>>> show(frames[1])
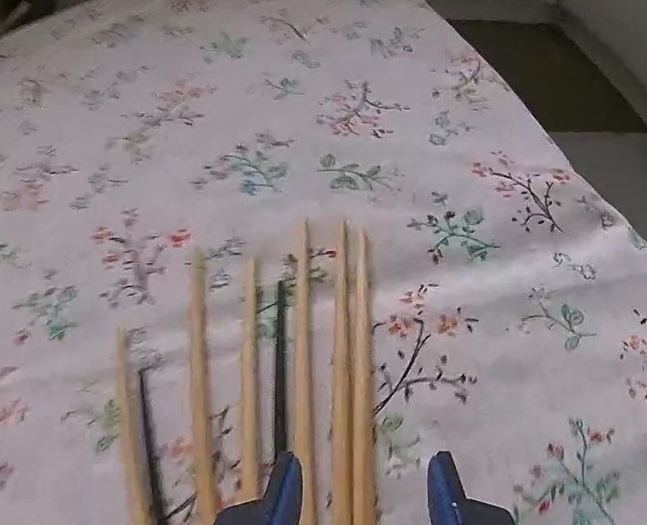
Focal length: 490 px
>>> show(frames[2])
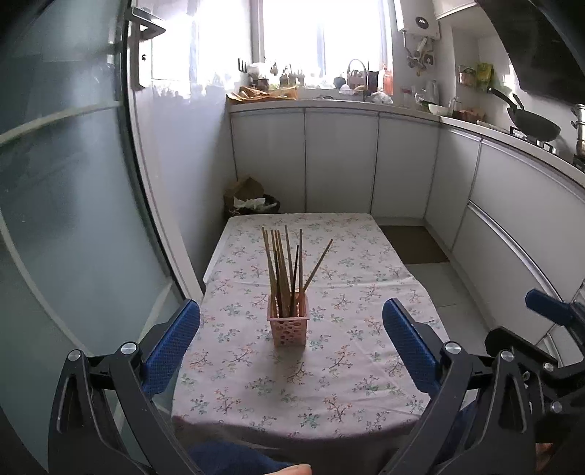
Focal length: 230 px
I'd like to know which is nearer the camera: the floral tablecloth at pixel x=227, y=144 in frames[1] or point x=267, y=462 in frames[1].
Point x=267, y=462 in frames[1].

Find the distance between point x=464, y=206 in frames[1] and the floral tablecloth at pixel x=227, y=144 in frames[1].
0.133 meters.

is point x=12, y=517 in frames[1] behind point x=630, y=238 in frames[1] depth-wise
No.

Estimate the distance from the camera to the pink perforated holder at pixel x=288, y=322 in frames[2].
0.393 meters.

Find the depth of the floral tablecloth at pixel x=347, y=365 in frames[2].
0.388 meters.

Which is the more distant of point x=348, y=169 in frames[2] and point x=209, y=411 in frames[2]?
Point x=348, y=169 in frames[2].

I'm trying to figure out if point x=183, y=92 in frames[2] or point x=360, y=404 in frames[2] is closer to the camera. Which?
Point x=360, y=404 in frames[2].

